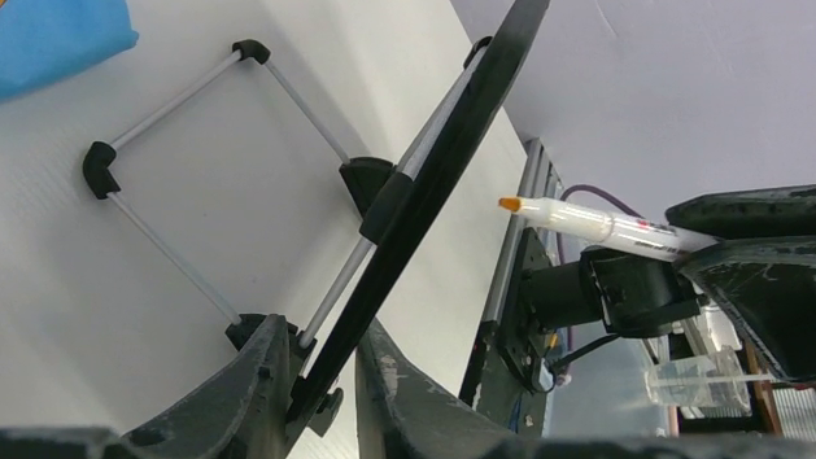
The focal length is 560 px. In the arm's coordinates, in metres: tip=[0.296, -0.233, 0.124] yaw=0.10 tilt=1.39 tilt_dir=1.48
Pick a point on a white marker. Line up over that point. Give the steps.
White marker: at (623, 232)
Spot straight below the gripper: (109, 384)
Gap right in the picture ≈ 0.048 m
Gap up in the picture ≈ 0.021 m
Picture right, in the arm's axes = (cos(yaw), sin(yaw)) = (cos(0.10), sin(0.10)) = (0.995, 0.100)
Picture up, in the arm's axes = (-sin(yaw), cos(yaw)) = (-0.100, 0.995)
Move = gap right * picture right + gap up * picture up = 0.048 * (0.995, 0.100) + 0.021 * (-0.100, 0.995) = (0.046, 0.026) m
New position = tip + move = (0.296, -0.233) + (0.046, 0.026) = (0.342, -0.207) m
Distance to move = sqrt(0.046^2 + 0.026^2) = 0.053 m
Already lined up (within 0.02 m)? 0.053 >= 0.02, so no
